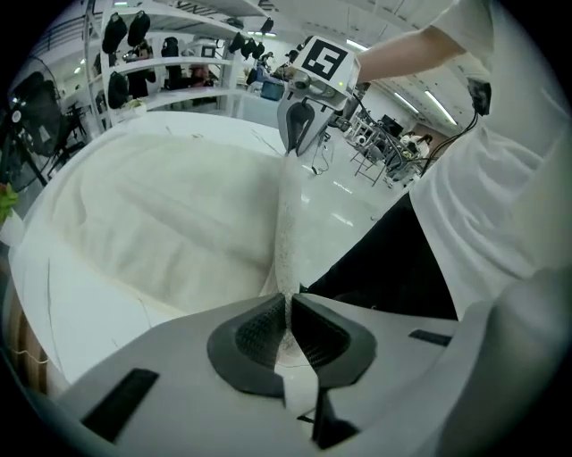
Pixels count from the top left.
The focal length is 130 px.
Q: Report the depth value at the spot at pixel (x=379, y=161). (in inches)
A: Around 111.0in
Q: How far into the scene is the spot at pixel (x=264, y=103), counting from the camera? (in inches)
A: Around 44.7in
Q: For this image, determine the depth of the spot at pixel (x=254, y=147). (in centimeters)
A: Around 27.9cm
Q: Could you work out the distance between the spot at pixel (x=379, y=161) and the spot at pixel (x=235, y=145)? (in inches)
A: Around 151.2in
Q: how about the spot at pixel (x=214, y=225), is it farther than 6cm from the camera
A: Yes
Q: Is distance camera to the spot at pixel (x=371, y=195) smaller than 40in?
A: No
